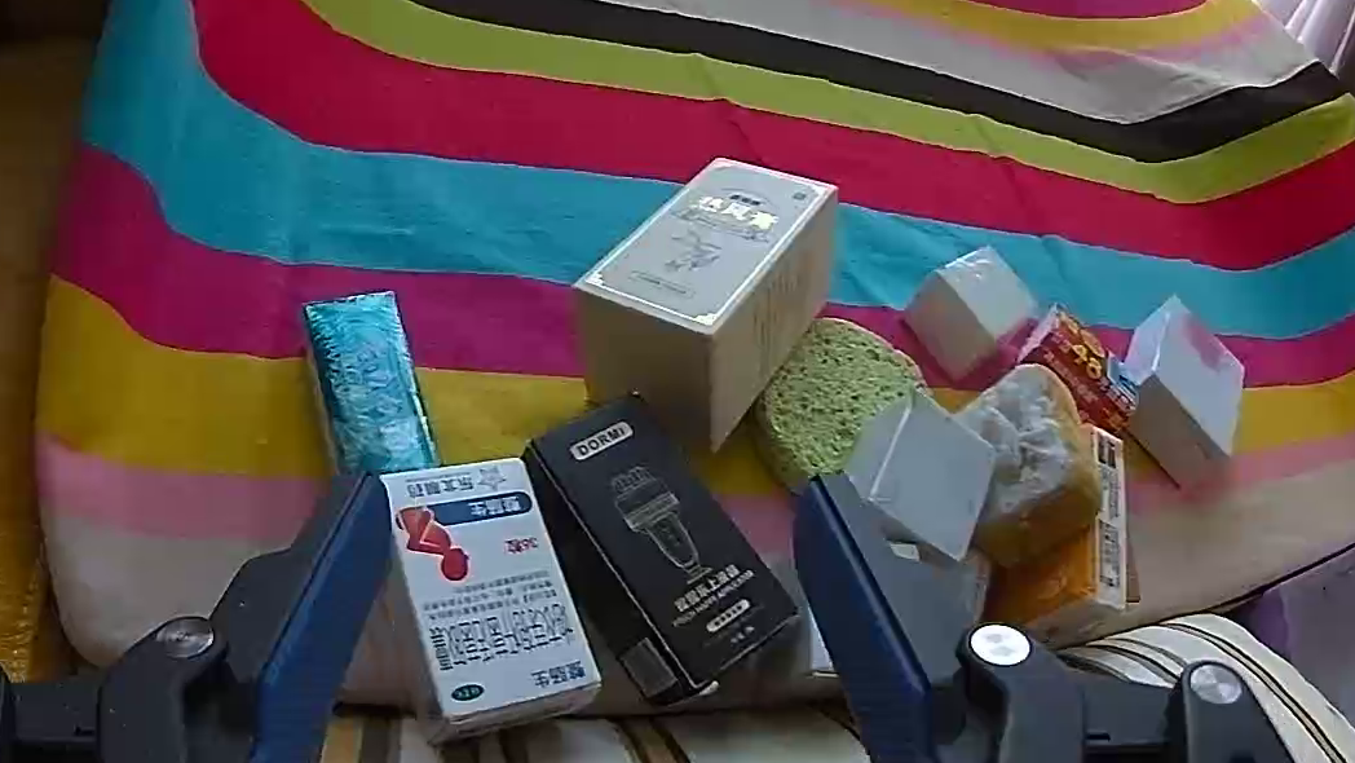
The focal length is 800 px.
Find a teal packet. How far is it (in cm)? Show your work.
Location: (366, 382)
Opposite edges: (319, 395), (417, 377)
Size in pixels = √((417 − 319)² + (395 − 377)²) = 100 px
Actual size ≈ 3.0 cm
Depth = focal length × actual size ÷ size in pixels = 800 × 3.0 ÷ 100 = 24.0 cm
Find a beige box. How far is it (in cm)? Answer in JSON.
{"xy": [713, 305], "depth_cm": 22.8}
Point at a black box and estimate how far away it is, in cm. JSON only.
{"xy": [667, 543], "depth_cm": 20.2}
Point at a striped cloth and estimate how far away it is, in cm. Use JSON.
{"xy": [601, 0], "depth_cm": 44.3}
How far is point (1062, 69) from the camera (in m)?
0.571
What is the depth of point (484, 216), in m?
0.314
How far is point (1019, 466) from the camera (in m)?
0.227
